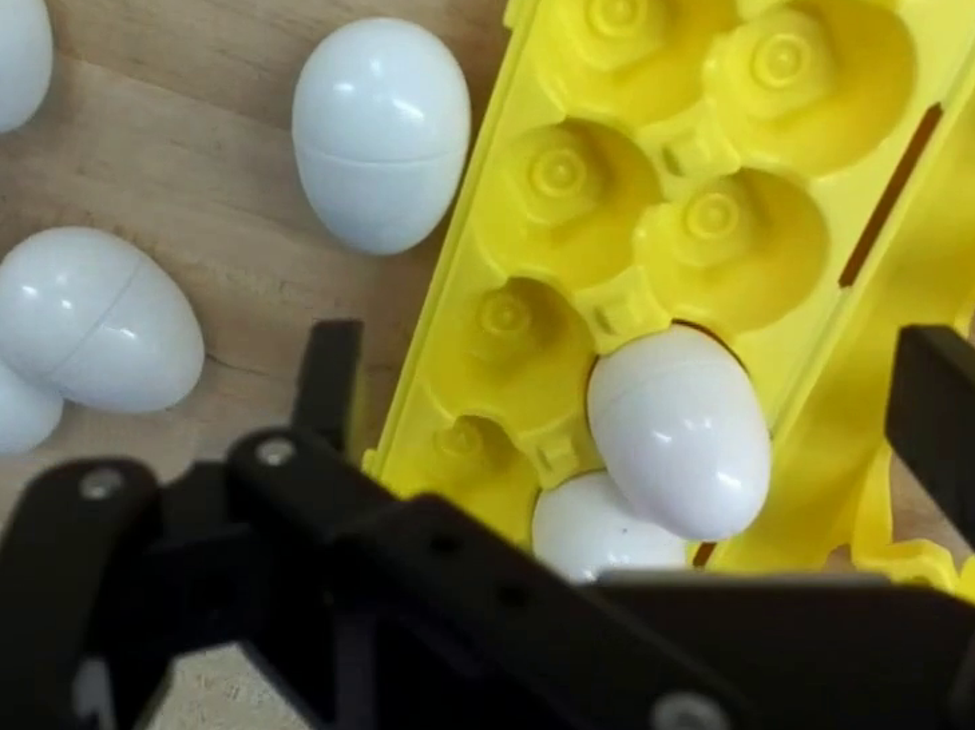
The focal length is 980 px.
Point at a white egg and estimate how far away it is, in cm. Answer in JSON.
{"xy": [676, 413], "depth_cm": 25.2}
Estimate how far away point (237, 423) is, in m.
0.317
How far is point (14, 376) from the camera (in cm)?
27.3
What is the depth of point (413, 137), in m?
0.234
